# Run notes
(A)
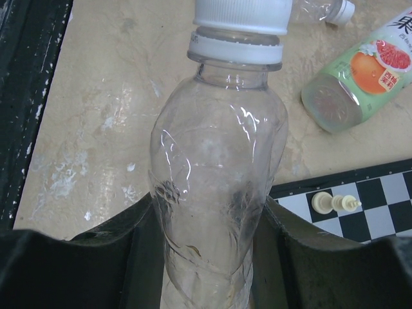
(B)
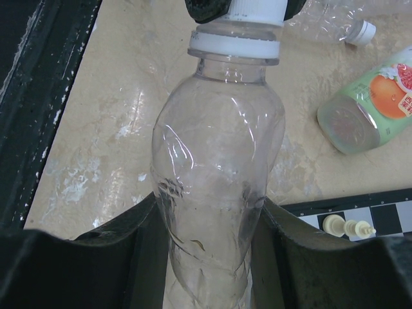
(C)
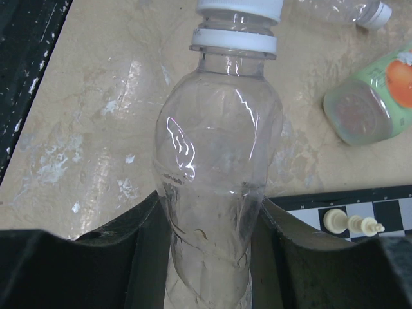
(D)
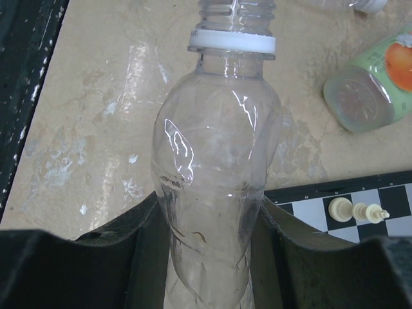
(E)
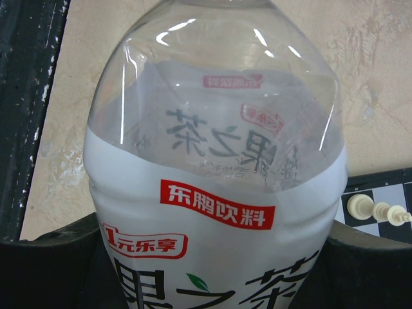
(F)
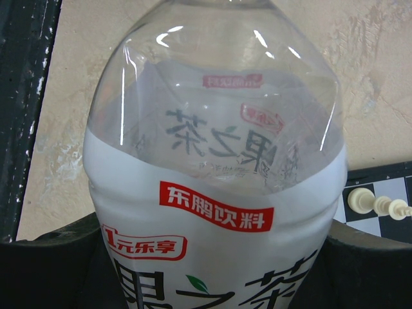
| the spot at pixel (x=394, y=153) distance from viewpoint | 11.2 in |
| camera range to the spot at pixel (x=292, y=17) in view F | 10.9 in |
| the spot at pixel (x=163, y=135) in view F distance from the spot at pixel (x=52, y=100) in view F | 4.7 in |
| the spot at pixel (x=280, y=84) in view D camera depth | 12.0 in |
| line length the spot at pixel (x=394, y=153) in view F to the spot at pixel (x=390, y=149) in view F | 0.3 in |
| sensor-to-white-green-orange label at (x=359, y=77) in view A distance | 10.6 in |
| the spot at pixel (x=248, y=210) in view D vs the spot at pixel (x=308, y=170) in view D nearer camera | the spot at pixel (x=248, y=210) in view D |
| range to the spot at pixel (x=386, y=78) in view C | 9.5 in |
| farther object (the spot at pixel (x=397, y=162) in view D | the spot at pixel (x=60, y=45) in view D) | the spot at pixel (x=397, y=162) in view D |
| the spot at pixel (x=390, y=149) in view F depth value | 11.2 in |
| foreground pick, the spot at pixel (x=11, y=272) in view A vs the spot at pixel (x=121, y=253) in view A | the spot at pixel (x=11, y=272) in view A |
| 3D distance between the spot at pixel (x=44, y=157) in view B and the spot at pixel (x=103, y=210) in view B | 3.5 in |
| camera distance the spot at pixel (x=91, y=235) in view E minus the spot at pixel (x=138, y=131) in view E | -7.2 in |
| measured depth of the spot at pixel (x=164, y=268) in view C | 4.5 in |
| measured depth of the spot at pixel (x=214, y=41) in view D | 3.1 in |
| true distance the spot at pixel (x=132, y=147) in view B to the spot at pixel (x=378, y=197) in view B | 12.0 in |
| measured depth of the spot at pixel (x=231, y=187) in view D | 3.3 in |
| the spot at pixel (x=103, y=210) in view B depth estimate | 11.1 in |
